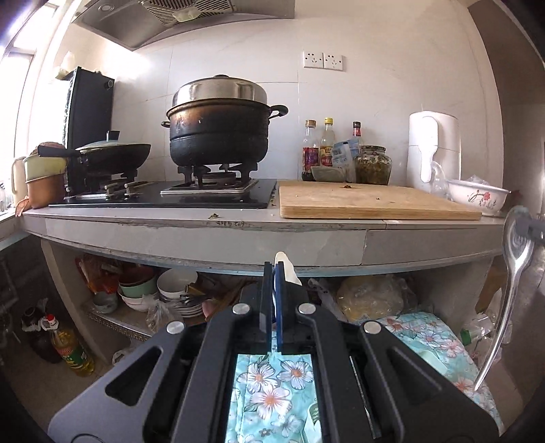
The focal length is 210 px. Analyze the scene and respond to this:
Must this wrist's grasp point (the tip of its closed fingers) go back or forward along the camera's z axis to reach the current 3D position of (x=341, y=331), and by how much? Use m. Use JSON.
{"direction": "back", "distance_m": 0.068}

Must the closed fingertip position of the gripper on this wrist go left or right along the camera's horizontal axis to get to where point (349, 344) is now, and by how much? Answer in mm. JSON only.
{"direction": "right", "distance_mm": 29}

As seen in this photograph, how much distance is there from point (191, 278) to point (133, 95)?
0.95m

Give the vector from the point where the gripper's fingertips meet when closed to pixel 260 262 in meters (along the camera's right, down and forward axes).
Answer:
(-0.019, 0.033, 0.172)

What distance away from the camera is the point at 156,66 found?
28.19 inches

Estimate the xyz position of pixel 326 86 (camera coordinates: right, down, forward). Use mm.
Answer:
(216, -540, 725)

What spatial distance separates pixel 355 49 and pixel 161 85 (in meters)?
0.92

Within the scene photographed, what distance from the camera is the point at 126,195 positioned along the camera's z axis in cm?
41.2

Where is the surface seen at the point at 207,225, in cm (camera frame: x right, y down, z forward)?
(-9.6, 1.3, 29.4)

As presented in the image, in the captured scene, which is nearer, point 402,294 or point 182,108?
point 182,108

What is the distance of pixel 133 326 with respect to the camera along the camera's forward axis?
0.52m

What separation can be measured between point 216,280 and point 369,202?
551mm

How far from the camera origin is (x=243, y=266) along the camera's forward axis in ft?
1.01

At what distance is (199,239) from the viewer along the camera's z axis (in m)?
0.30

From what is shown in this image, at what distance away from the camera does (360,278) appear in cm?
56.2

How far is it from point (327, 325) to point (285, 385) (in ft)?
1.09

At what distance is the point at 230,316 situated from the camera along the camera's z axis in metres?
0.07

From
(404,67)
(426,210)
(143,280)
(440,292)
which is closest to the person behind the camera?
(426,210)

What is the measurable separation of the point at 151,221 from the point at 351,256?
320 millimetres

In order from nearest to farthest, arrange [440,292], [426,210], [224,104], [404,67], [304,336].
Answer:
[304,336], [426,210], [224,104], [440,292], [404,67]

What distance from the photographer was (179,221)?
295mm

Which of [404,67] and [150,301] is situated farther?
[404,67]

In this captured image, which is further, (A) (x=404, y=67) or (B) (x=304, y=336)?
(A) (x=404, y=67)

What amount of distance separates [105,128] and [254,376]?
122.7 cm

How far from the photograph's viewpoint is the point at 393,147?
0.77 m

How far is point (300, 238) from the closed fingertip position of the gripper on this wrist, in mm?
165

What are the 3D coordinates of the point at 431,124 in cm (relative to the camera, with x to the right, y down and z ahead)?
(51.9, -30.6, 49.5)
